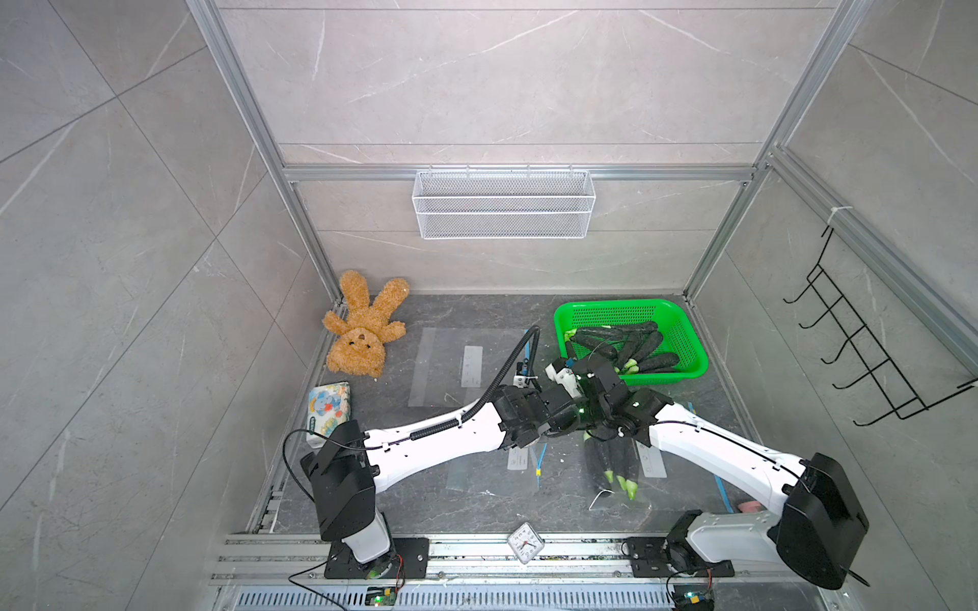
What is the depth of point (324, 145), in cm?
89.9
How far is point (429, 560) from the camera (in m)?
0.761
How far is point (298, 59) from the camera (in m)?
0.763
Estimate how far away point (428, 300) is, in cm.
121.9
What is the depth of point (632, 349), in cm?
105.1
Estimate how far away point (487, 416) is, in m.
0.514
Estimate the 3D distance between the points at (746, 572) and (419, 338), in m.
0.943
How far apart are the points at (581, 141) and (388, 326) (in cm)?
70.3
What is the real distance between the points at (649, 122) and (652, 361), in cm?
59.7
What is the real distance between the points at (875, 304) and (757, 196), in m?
0.419
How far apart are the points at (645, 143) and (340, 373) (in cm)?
97.6
